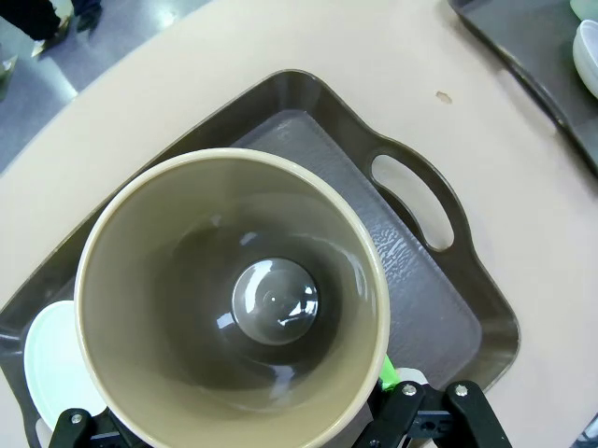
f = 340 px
If I'm looking through this camera, how far away is point (71, 80)?

Along the camera's viewing axis, point (71, 80) is 1312 millimeters out.

Does point (155, 19) or point (177, 151) sit farther from the camera?

For point (155, 19) versus point (177, 151), the deeper object is point (155, 19).

What's the range from the camera to point (84, 96)?

Measured from the camera, point (84, 96) is 293 millimeters away.

Tell me how far into the scene point (167, 154) sits, measured from the camera.

The estimated depth of point (167, 154) from the camera is 243 millimeters.

please estimate depth for point (454, 19)

From where the picture was taken, point (454, 19) is about 285 millimeters away.

